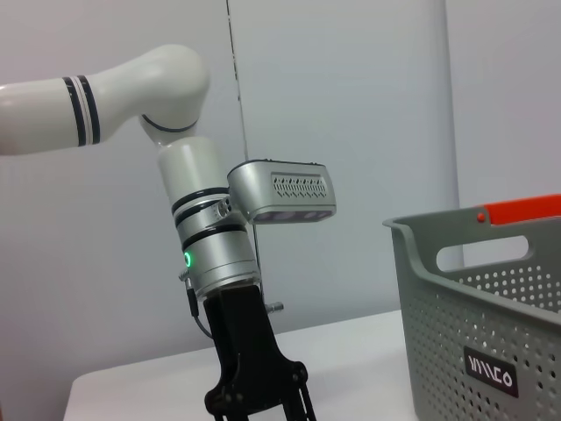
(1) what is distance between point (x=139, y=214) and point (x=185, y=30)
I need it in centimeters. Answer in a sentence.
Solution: Measured in 3D, the distance from point (x=139, y=214) to point (x=185, y=30) is 28.9 centimetres.
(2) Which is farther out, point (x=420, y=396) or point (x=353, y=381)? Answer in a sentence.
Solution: Comparing point (x=420, y=396) with point (x=353, y=381), the object at greater depth is point (x=353, y=381).
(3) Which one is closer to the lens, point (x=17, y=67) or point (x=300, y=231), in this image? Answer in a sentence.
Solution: For point (x=17, y=67) versus point (x=300, y=231), closer to the camera is point (x=17, y=67).
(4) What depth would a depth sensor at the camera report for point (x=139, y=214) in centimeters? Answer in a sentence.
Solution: Point (x=139, y=214) has a depth from the camera of 82.0 centimetres.
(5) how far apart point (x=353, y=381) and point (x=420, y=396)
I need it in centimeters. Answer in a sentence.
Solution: As the crow flies, point (x=353, y=381) to point (x=420, y=396) is 13.1 centimetres.
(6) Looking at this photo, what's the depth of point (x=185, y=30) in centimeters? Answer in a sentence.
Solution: In camera coordinates, point (x=185, y=30) has a depth of 81.2 centimetres.
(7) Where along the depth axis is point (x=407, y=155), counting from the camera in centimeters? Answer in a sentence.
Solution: Point (x=407, y=155) is at a depth of 90.7 centimetres.
